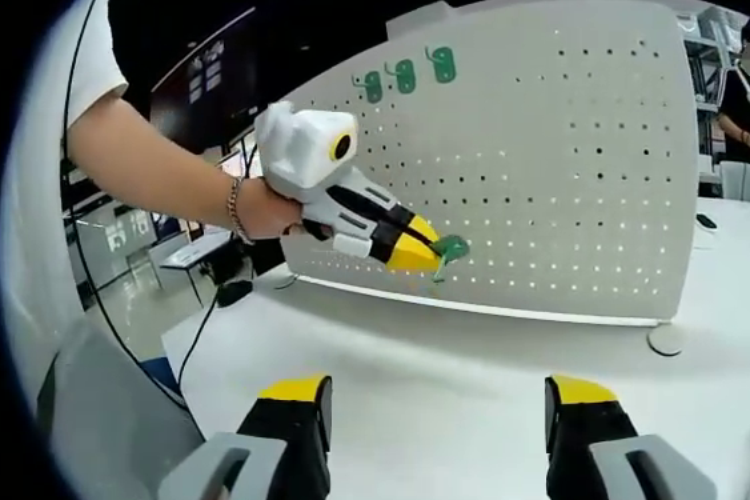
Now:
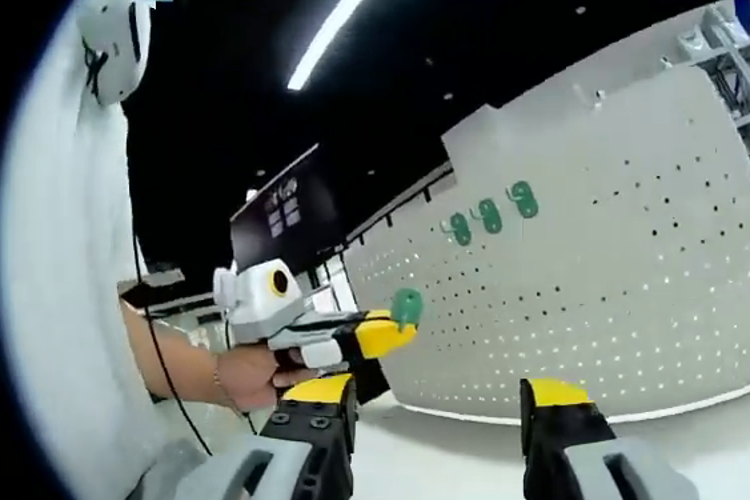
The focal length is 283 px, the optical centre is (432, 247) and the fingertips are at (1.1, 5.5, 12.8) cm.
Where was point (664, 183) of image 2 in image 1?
[599, 108]
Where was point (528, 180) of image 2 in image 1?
[453, 48]
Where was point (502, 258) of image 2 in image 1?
[409, 118]
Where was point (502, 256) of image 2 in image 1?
[410, 117]
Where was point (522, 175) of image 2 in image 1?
[449, 42]
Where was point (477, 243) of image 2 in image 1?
[387, 101]
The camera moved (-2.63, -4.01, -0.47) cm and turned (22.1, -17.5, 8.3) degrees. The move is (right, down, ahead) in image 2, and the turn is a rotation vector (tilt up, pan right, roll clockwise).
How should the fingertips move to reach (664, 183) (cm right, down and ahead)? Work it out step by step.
In image 1: (599, 108)
Lens distortion: too large to triangulate
Estimated depth ~ 20.5 cm
Right of the camera ~ 22.9 cm
Down from the camera ~ -6.3 cm
From the fingertips = (right, down, depth) - fingertips = (22.9, -6.3, 20.5) - (1.1, 5.5, 12.8) = (21.8, -11.8, 7.7) cm
Between the fingers? no
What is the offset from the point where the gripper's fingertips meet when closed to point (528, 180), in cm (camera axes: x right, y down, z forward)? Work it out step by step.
In image 1: (453, 48)
Lens distortion: too large to triangulate
Estimated depth ~ 31.0 cm
Right of the camera ~ 11.1 cm
Down from the camera ~ -7.7 cm
From the fingertips = (right, down, depth) - fingertips = (11.1, -7.7, 31.0) - (1.1, 5.5, 12.8) = (10.0, -13.2, 18.2) cm
Between the fingers? no
